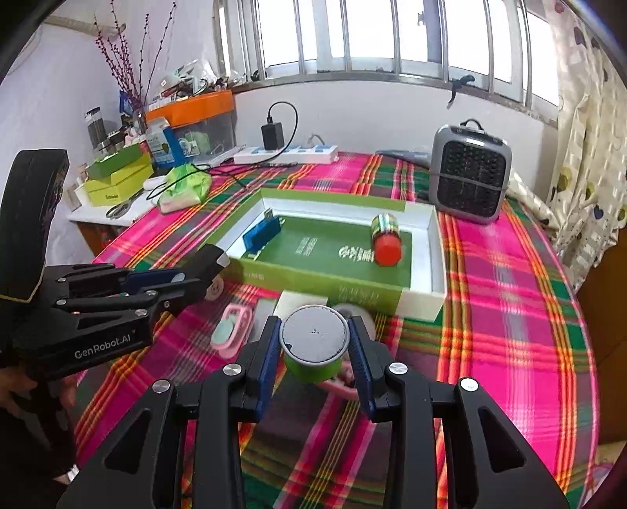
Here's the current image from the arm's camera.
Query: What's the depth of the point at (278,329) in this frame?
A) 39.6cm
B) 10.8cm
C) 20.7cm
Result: B
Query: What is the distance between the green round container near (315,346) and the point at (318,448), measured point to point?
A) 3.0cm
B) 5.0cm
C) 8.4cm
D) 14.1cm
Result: C
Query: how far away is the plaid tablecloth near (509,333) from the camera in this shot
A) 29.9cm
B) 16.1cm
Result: B
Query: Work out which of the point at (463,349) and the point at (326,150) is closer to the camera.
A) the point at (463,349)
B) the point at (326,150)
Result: A
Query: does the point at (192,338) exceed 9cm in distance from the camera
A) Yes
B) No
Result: A
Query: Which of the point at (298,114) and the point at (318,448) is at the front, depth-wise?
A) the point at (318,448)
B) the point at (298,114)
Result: A
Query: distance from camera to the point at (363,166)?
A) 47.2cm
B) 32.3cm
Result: A
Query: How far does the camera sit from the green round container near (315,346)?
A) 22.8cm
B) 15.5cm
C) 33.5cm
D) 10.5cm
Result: D
